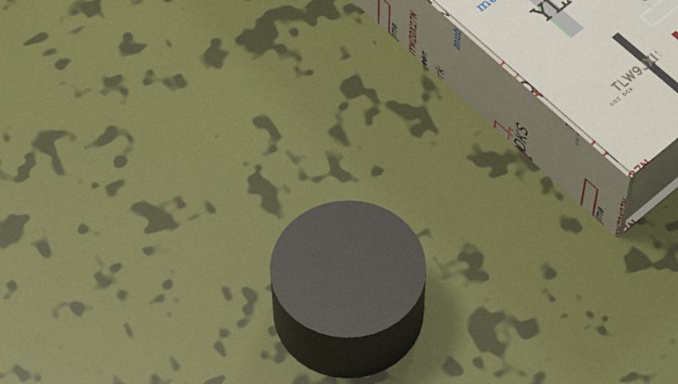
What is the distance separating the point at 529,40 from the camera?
1.837 ft

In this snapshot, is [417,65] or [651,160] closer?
[651,160]

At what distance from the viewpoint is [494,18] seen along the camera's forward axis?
0.564 metres

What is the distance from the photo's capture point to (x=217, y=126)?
0.584m

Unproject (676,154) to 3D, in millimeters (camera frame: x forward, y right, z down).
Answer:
(560, 87, -10)

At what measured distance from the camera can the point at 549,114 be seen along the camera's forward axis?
55.3 cm

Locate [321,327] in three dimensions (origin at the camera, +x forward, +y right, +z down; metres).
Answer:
(0.527, -0.004, 0.033)

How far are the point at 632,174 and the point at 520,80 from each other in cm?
3.9

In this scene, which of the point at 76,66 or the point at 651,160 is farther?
the point at 76,66

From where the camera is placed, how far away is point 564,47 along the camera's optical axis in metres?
0.559

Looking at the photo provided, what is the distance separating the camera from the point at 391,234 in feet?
1.771

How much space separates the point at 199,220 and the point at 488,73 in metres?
0.084

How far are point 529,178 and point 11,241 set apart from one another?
0.448ft

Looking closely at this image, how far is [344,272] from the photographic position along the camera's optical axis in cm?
53.4

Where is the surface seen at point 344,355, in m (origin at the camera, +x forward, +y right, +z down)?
(0.534, 0.001, 0.040)

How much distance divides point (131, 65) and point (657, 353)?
6.41 inches

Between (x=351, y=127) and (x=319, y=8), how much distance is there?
40mm

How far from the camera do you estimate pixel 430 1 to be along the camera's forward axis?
568 mm

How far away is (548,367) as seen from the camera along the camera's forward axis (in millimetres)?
546

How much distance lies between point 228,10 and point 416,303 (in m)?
0.117
